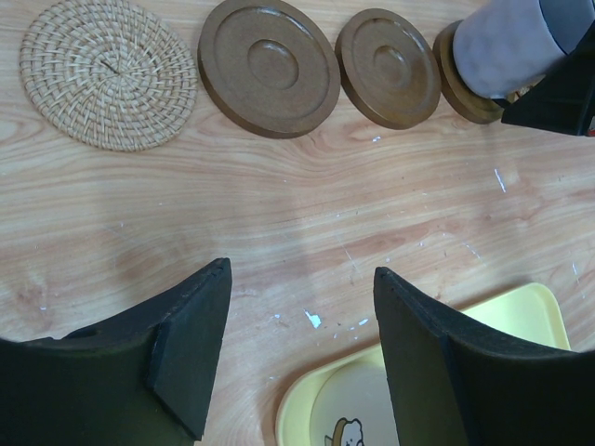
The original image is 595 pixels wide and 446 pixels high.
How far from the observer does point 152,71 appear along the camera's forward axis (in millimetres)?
231

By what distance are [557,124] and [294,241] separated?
0.242 metres

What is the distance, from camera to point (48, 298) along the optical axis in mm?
194

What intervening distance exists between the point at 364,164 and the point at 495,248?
0.164 m

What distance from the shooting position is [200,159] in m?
0.242

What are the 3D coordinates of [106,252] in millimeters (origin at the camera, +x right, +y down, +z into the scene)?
(-114, 15, 209)

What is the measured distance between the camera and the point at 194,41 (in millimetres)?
253

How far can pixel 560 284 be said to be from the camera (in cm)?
38.7

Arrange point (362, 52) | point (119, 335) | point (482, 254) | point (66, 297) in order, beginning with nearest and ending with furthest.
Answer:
point (119, 335)
point (66, 297)
point (362, 52)
point (482, 254)

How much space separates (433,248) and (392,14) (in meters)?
0.215

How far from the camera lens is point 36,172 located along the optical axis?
201mm

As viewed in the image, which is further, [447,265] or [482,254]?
[482,254]

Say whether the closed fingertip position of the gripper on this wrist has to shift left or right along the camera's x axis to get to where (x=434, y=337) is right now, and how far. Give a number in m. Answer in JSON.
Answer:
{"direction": "right", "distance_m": 0.029}

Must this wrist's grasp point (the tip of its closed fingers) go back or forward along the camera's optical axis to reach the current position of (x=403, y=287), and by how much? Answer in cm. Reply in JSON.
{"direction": "back", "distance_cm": 3.5}

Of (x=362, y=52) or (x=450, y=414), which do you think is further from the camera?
(x=362, y=52)

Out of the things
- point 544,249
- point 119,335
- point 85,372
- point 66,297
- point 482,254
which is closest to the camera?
point 85,372

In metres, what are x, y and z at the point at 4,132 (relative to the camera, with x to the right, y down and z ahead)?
(-0.164, -0.052, 0.197)

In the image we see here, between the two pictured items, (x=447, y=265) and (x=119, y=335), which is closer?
(x=119, y=335)

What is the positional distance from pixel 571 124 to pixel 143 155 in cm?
32.5

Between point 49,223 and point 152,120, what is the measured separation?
84 millimetres

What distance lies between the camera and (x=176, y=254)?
0.226 metres

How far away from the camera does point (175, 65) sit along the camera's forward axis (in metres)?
0.238

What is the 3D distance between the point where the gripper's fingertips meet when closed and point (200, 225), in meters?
0.110

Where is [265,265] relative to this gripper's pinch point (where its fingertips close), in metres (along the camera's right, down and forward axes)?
(-0.025, 0.008, 0.100)

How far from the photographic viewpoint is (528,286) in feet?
1.151

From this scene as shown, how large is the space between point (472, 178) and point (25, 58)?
36.0 cm

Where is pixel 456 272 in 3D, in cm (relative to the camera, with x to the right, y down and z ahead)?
(13.8, 4.2, 32.5)
